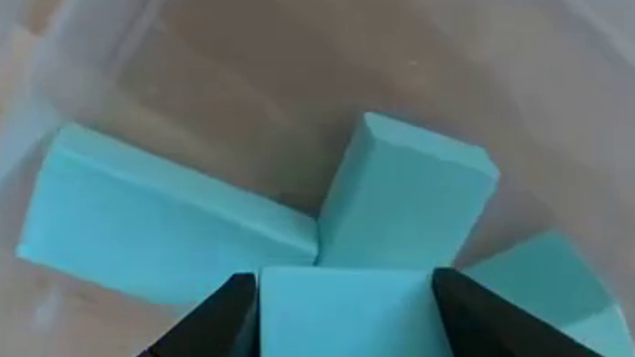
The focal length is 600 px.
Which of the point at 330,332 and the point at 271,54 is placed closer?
the point at 330,332

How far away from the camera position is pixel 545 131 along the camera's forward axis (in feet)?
0.48

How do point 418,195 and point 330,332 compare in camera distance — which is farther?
point 418,195

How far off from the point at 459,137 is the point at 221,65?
5.8 cm

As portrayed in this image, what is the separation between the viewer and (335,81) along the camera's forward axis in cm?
13.5

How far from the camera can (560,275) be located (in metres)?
0.14

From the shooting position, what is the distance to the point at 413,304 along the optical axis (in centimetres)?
9.5

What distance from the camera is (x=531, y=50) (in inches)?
5.37

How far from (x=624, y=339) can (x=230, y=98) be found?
0.328ft

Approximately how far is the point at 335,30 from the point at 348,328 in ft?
0.22

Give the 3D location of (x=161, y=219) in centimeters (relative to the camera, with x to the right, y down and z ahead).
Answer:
(-3.3, 0.9, 12.6)

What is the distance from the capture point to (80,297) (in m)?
0.15

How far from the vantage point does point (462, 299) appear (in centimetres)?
9.2

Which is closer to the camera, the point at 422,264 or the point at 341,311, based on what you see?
the point at 341,311

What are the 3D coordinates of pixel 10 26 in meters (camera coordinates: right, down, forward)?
(-0.066, -0.032, 0.125)

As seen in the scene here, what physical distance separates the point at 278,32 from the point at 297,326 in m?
0.07

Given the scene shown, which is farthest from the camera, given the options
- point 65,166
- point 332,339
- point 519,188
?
point 519,188

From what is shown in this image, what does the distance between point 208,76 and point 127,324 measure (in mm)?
74

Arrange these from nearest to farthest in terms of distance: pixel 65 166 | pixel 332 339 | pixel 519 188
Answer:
pixel 332 339 → pixel 65 166 → pixel 519 188

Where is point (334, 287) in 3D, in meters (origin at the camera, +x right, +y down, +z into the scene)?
(0.003, 0.018, 0.096)

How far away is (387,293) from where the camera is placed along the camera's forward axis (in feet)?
0.32

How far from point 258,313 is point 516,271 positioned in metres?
0.08

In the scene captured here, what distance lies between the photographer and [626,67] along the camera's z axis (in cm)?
14.0
